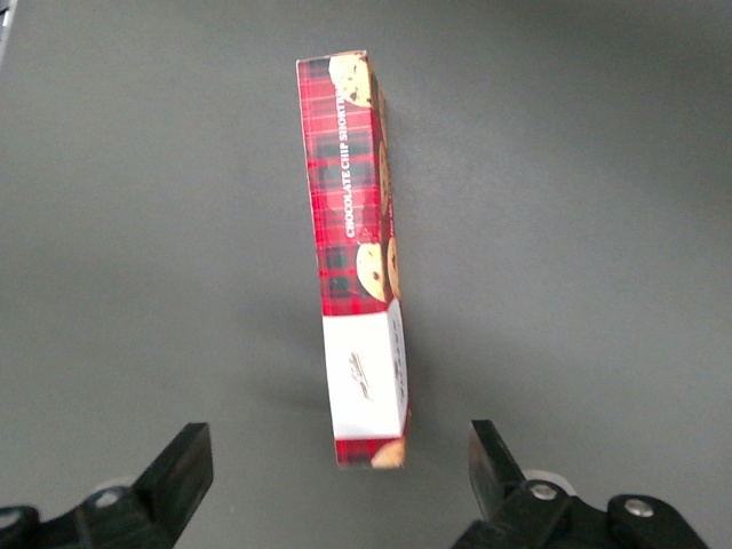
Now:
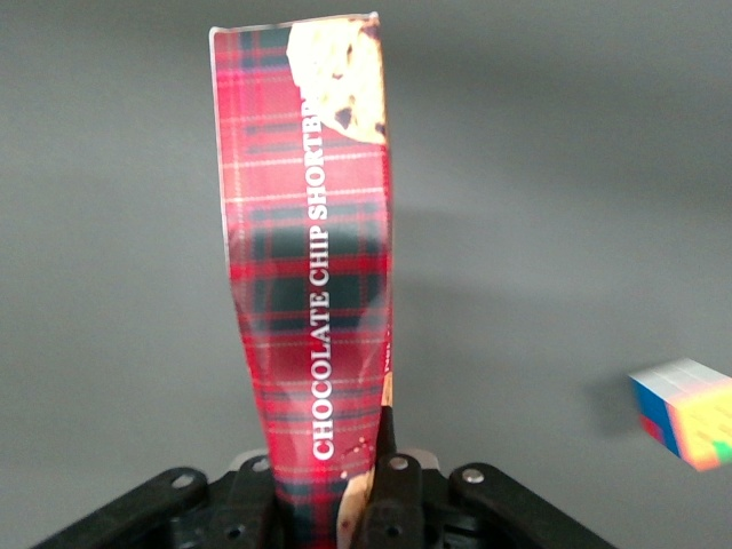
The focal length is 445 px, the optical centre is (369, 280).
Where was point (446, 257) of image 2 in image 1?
[616, 269]
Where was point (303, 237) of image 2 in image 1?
moved
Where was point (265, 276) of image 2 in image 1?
moved
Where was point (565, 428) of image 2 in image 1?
[700, 493]
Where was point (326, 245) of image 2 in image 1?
moved
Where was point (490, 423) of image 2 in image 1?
[615, 463]
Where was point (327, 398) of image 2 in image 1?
moved
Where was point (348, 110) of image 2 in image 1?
moved
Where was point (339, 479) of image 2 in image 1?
moved
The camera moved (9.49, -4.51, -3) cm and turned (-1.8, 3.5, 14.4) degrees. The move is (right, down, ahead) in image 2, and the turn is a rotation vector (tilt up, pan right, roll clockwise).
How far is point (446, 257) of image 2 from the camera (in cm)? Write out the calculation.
Match in image 1: (616, 269)
Lens distortion: small
Corrected for the turn = (616, 269) rotated by (1.8, -3.5, -14.4) degrees = (571, 200)
Parallax in x = 571 - 446 = 125 px
Pixels from centre = 571 - 369 = 202 px
Depth = (focal length · move right - pixels from centre · move ahead) / parallax = (445 · 9.49 - 202 · (-3)) / 125 = (4223.05 - (-606)) / 125 = 4829.05 / 125 = 38.6 cm
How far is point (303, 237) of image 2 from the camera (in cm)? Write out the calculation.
Match in image 1: it moved, so can't triangulate
Estimated depth ≈ 8.9 cm
